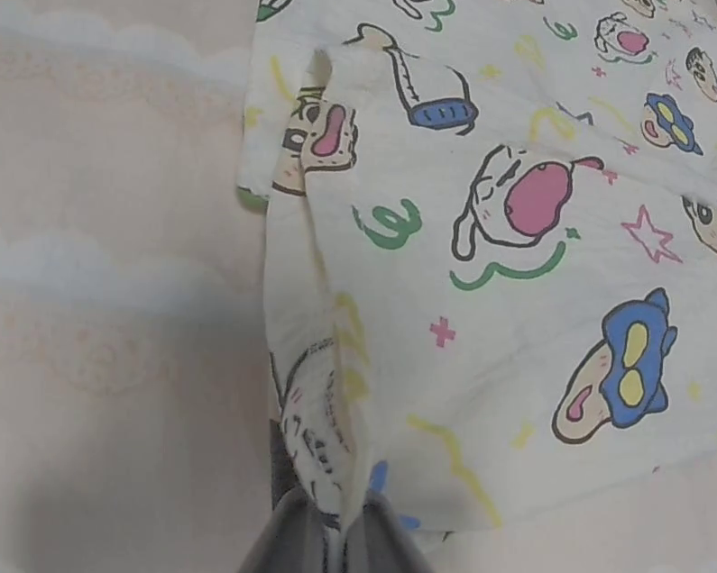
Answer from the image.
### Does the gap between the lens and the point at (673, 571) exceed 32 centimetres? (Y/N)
N

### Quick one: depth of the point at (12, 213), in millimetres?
I'd say 99 millimetres.

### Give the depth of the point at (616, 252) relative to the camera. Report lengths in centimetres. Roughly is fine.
About 14 centimetres from the camera.

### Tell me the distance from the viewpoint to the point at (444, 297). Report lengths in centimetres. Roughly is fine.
It's 11 centimetres away.

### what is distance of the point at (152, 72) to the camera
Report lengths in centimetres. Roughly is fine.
It's 12 centimetres away.

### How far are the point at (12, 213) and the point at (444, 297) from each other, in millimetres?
Around 111 millimetres, point to point.

